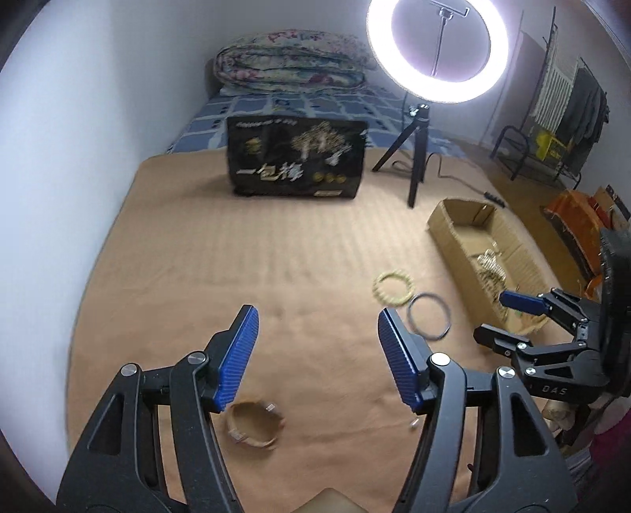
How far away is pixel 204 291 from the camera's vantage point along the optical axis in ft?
0.970

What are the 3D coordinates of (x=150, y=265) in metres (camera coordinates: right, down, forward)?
(-0.252, 0.025, 0.306)

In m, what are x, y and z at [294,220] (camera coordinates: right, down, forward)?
(-0.036, -0.046, 0.396)

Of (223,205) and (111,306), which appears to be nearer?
(111,306)

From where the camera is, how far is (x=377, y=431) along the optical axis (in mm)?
206

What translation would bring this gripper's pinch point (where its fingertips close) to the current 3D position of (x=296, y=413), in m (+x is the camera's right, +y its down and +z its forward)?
(-0.021, 0.141, 0.086)

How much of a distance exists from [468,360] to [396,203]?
1.037 ft

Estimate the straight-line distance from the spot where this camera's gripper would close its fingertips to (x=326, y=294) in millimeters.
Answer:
186

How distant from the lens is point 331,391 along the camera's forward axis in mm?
236

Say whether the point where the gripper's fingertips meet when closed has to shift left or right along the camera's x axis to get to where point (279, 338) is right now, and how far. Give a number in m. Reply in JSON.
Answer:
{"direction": "left", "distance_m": 0.044}

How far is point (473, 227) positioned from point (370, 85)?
1.316 metres

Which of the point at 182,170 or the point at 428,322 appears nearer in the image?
the point at 428,322

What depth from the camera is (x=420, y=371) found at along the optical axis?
6.9 cm

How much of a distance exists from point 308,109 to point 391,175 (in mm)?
496

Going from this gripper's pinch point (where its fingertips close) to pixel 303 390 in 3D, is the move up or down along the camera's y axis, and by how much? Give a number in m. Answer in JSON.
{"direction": "down", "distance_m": 0.120}

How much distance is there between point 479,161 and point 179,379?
2.084 m

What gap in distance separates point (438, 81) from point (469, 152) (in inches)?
66.93

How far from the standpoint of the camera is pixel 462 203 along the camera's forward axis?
1.273 ft

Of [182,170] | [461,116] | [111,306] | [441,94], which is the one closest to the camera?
[111,306]

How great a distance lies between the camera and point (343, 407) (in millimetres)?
224

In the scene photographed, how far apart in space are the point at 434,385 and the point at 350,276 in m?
0.269

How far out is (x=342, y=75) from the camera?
0.917 metres

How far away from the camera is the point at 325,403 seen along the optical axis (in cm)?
22.6

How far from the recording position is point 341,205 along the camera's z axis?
434 millimetres

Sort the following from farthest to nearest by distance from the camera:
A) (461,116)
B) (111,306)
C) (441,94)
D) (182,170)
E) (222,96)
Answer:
(461,116), (222,96), (182,170), (441,94), (111,306)

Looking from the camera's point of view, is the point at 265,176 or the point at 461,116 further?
the point at 461,116

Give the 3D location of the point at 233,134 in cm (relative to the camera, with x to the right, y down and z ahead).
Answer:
(-13.5, -18.7, 35.0)
